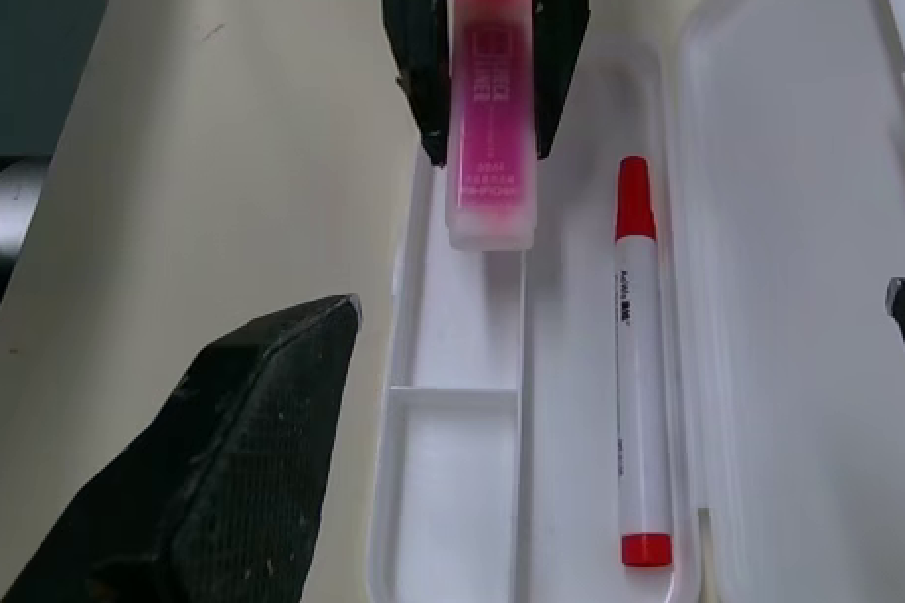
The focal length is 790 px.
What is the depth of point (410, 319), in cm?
23.7
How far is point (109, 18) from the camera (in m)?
0.30
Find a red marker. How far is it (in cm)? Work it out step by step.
Location: (639, 341)
Opposite edges: (637, 158), (646, 566)
Span in the image = √((646 - 637)² + (566 - 158)²) = 408 px
Actual span ≈ 12.6 cm
Distance = focal length · actual span / span in the image = 790 · 12.6 / 408 = 24.4 cm
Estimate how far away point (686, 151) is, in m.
0.26
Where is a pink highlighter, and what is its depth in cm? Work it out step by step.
Location: (491, 200)
Opposite edges: (451, 88), (532, 88)
Span in the image = 532 - 451 = 81 px
Actual span ≈ 2.4 cm
Distance = focal length · actual span / span in the image = 790 · 2.4 / 81 = 23.4 cm
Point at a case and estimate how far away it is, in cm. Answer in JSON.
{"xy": [803, 151], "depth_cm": 21.2}
